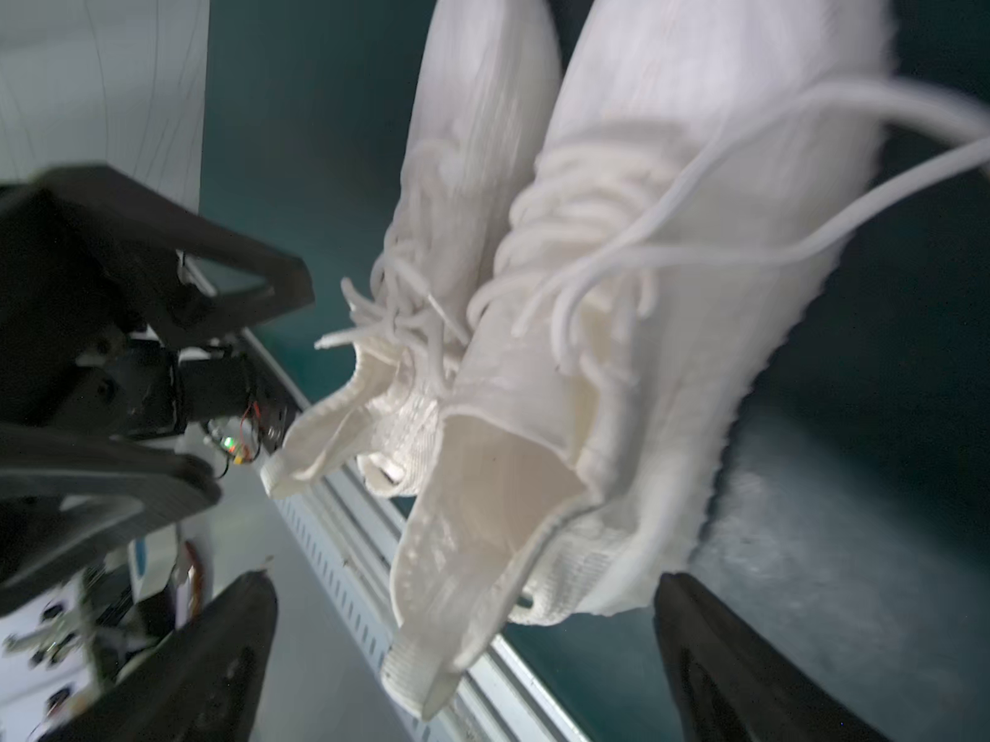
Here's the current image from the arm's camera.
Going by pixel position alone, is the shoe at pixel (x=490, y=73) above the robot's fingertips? yes
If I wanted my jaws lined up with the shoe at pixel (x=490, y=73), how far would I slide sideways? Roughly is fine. right: 14 millimetres
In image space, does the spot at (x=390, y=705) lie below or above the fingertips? below
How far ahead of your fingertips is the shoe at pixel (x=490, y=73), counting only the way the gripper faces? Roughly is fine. approx. 142 millimetres
